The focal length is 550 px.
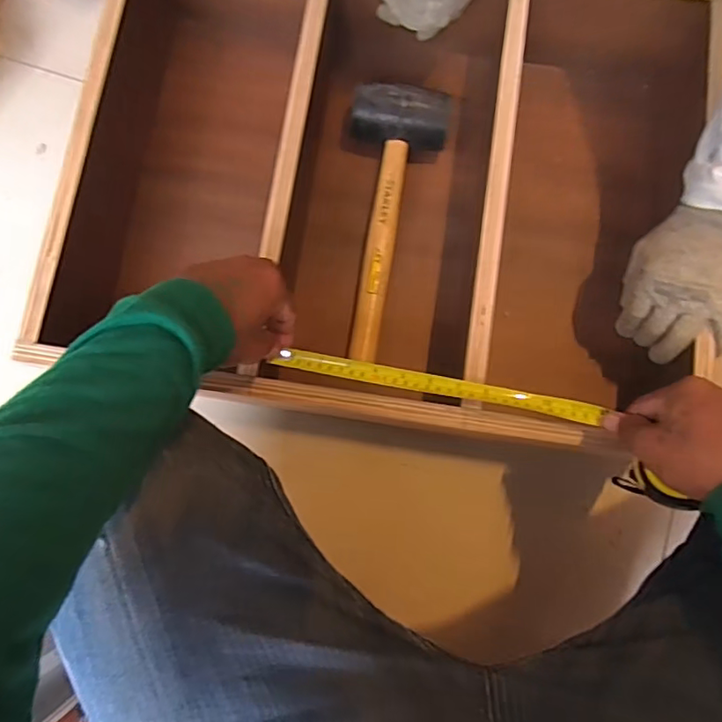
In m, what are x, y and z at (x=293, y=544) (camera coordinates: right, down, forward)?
(-0.049, 0.133, 0.397)

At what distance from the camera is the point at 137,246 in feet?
2.156

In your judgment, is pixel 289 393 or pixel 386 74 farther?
pixel 386 74

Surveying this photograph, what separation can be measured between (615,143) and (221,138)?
530 millimetres

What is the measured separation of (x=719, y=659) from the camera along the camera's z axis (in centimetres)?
34.7

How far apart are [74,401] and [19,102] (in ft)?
1.933

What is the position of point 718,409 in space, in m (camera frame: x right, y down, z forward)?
(0.244, 0.033, 0.374)

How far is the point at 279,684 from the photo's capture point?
1.098 ft

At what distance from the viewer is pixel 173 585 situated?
34.8 cm

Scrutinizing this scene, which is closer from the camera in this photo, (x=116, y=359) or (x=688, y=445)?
(x=116, y=359)

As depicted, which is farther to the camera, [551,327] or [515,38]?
[551,327]

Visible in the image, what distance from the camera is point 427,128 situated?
61.0 cm

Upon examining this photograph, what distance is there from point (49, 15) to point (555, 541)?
0.896m

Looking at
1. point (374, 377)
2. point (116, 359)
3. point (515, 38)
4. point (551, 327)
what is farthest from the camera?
point (551, 327)

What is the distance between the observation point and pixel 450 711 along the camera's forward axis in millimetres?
337

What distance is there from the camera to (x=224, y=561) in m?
0.365

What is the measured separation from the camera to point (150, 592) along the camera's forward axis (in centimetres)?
34.3

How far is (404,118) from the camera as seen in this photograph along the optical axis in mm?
610

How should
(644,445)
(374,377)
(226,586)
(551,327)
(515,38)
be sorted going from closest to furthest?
(226,586)
(644,445)
(374,377)
(515,38)
(551,327)

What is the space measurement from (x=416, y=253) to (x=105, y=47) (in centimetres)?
39.1

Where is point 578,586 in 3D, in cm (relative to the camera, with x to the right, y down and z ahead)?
(24.0, 25.0, 60.4)

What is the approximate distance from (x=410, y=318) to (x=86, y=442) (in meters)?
0.426

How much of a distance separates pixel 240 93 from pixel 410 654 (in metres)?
0.656
